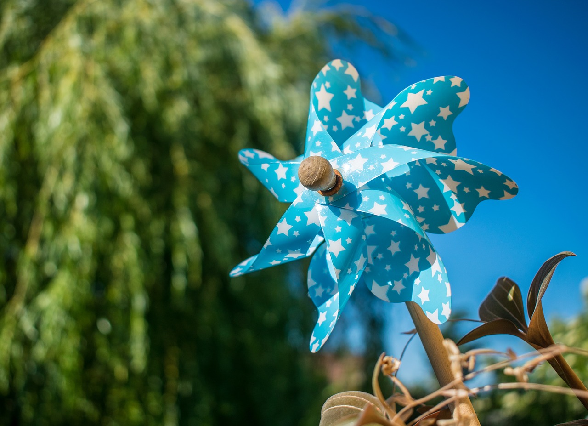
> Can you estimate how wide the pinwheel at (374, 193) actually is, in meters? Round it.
0.26 m.
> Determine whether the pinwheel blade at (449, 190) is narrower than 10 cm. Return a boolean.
True
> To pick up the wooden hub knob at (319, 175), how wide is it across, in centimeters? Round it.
3 cm.
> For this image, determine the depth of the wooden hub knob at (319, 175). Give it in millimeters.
563 mm.
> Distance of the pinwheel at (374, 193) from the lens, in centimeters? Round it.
60 cm.
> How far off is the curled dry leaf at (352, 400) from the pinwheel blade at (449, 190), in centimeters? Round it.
20 cm.
